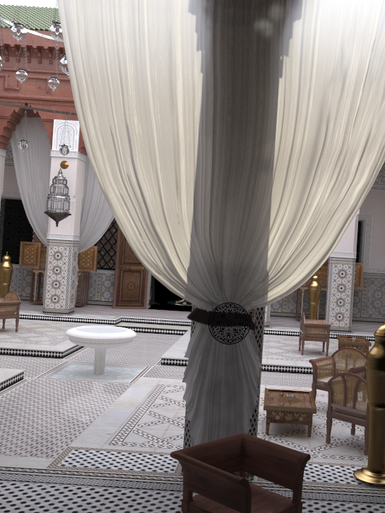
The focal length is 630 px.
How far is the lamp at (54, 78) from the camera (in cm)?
438.6
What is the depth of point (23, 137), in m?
4.99
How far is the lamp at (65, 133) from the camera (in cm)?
516.9
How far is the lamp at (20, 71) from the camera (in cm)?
421.2
